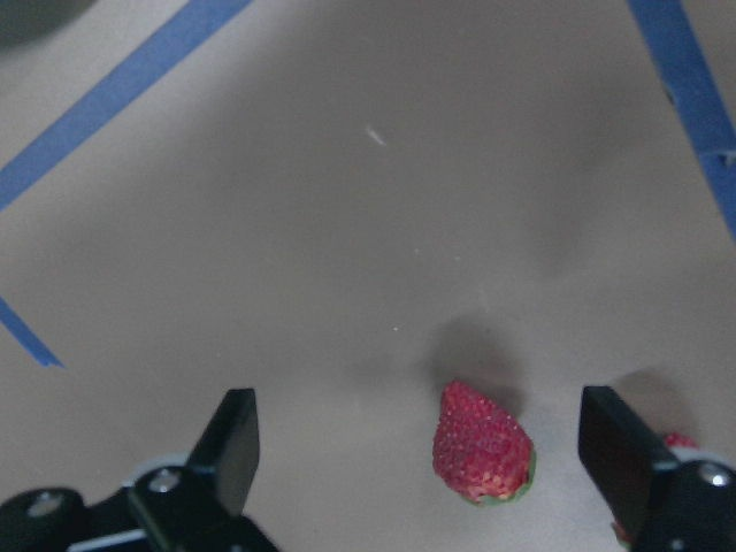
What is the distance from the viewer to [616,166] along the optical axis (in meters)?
0.139

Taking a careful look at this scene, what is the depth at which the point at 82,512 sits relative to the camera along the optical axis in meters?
0.097

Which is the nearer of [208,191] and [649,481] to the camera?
[649,481]

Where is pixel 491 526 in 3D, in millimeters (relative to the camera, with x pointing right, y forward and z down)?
(44, 204, 96)

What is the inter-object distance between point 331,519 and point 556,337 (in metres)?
0.123

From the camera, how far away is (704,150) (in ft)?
0.437

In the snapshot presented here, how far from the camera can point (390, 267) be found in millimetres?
165

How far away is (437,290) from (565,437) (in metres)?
0.068

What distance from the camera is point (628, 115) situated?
13.3cm

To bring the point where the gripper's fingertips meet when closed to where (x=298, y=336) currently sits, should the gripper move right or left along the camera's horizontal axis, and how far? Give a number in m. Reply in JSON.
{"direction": "left", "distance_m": 0.038}

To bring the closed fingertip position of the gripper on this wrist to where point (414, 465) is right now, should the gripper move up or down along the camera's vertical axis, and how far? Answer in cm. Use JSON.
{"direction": "down", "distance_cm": 3.2}

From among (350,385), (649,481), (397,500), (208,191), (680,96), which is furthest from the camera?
(397,500)

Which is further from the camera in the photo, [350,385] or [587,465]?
[350,385]

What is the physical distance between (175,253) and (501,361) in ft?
0.368

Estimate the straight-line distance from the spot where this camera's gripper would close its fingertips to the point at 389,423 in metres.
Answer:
0.037

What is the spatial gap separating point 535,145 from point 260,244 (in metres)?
0.087

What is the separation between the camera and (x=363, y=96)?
0.144 m

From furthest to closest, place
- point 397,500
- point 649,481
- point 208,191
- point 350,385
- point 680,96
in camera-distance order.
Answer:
point 397,500 → point 350,385 → point 208,191 → point 680,96 → point 649,481

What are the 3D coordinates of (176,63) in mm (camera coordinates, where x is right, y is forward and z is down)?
(-56, 150, -59)

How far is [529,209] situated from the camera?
14.8 centimetres

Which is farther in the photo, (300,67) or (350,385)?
(350,385)

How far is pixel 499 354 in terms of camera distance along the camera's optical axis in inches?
6.72

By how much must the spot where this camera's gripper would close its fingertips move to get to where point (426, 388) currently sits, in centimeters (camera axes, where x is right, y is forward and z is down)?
(0.5, 2.3, 0.0)

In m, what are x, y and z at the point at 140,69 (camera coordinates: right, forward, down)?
(-0.067, 0.153, -0.058)

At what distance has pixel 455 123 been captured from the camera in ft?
0.467

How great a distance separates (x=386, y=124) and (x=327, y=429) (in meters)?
0.113

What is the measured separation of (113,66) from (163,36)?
0.063 feet
